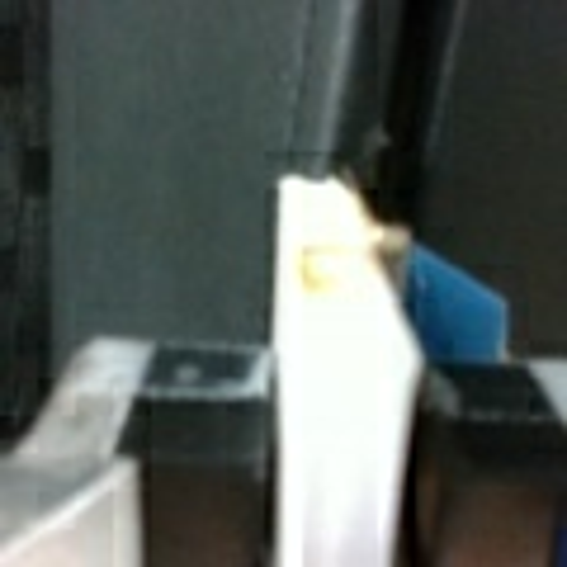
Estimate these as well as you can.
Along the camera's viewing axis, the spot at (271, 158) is 7.8 in out.
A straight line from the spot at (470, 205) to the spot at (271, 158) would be 4.4 in long.
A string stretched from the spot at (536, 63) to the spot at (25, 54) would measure 8.9 in.
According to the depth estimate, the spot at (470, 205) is 11.2 in from the camera.
